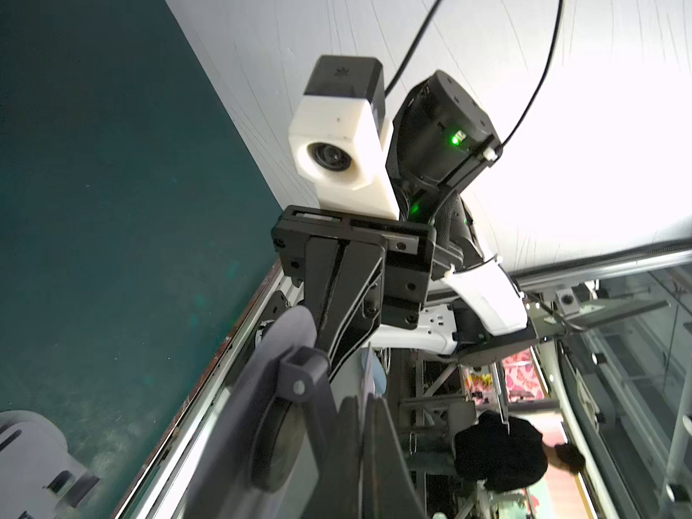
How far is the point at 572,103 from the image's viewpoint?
495 millimetres

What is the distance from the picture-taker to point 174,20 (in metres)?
0.514

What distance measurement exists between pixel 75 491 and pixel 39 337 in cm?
12.9

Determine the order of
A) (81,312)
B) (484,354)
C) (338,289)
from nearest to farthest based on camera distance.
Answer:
1. (338,289)
2. (81,312)
3. (484,354)

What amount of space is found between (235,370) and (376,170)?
0.437m

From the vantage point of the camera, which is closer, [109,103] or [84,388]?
[84,388]

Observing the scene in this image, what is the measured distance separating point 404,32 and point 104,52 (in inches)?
17.54

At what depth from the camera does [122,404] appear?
33.1 centimetres

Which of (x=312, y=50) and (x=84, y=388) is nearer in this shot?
(x=84, y=388)

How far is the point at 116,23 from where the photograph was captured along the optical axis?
41.3cm

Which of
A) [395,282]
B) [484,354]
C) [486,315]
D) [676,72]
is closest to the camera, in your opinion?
[395,282]

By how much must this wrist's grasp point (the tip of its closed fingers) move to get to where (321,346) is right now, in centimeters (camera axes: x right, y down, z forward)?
(-1.8, -1.1, 3.9)

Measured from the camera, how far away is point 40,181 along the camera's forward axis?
1.010 ft

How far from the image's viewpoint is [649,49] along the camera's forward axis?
434 millimetres

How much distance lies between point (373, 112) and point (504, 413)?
71.3 centimetres

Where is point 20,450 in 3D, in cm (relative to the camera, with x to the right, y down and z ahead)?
(-25.3, 14.0, 25.1)

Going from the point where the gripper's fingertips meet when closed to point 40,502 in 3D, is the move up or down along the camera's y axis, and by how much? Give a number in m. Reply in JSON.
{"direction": "down", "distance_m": 0.133}

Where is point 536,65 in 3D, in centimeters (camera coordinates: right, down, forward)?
(33.5, -31.9, 47.9)

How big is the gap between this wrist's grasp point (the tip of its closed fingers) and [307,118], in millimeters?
102

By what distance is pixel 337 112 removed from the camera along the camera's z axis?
0.359ft

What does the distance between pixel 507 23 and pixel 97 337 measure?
704 mm

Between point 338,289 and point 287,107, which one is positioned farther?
point 287,107

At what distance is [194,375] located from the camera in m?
0.410

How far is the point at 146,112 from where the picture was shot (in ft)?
1.401

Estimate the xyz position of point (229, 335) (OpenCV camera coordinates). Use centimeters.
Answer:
(-18.1, 11.1, 47.4)

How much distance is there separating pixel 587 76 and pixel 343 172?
0.610 metres

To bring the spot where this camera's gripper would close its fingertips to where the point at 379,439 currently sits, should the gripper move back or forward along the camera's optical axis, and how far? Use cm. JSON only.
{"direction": "back", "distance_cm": 2.2}
